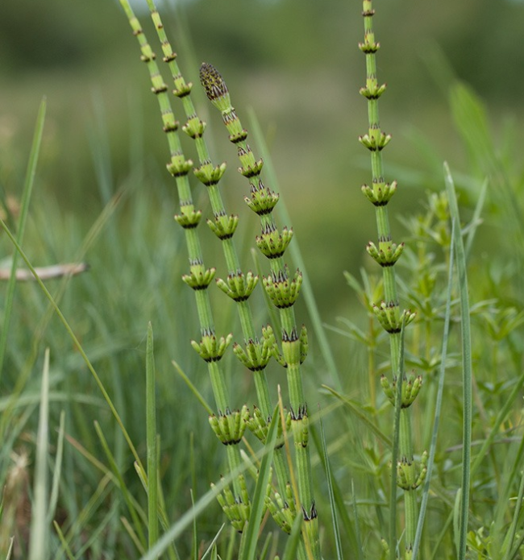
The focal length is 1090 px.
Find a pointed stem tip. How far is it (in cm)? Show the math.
Pixel: (214, 85)
Opposite edges: (202, 62), (227, 105)
Size in the image = √((227 − 202)² + (105 − 62)²) = 50 px
Physical size ≈ 2.0 cm
Depth = focal length × physical size / size in the image = 1090 × 2.0 / 50 = 43.6 cm
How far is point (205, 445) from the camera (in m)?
0.783
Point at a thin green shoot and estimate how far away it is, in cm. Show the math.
Pixel: (297, 254)
Opposite edges: (251, 109), (338, 387)
Size in the image = √((338 − 251)² + (387 − 109)²) = 291 px
Physical size ≈ 16.3 cm
Depth = focal length × physical size / size in the image = 1090 × 16.3 / 291 = 61.1 cm
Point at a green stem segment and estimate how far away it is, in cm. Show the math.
Pixel: (224, 234)
Opposite edges: (151, 0), (284, 487)
Size in the image = √((284 − 151)² + (487 − 0)²) = 505 px
Physical size ≈ 21.1 cm
Depth = focal length × physical size / size in the image = 1090 × 21.1 / 505 = 45.5 cm
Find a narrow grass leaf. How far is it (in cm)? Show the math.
Pixel: (151, 441)
Opposite edges: (149, 322), (152, 545)
Size in the image = √((152 − 149)² + (545 − 322)²) = 223 px
Physical size ≈ 9.0 cm
Depth = focal length × physical size / size in the image = 1090 × 9.0 / 223 = 44.0 cm
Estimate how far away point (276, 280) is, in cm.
44.8
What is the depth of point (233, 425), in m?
0.464
